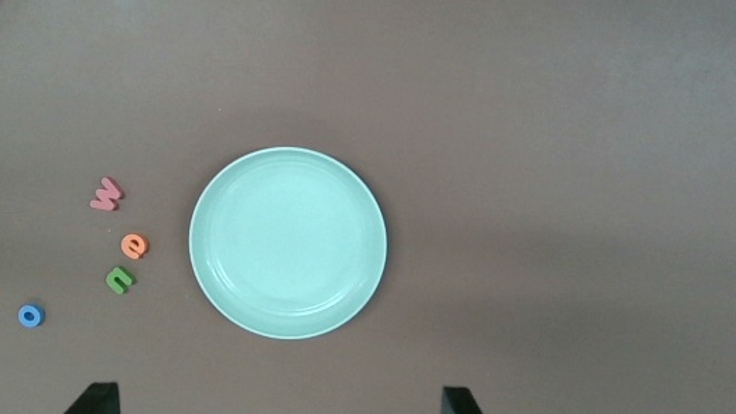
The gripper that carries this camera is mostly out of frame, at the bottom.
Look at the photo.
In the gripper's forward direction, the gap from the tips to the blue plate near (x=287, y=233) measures 403 mm.
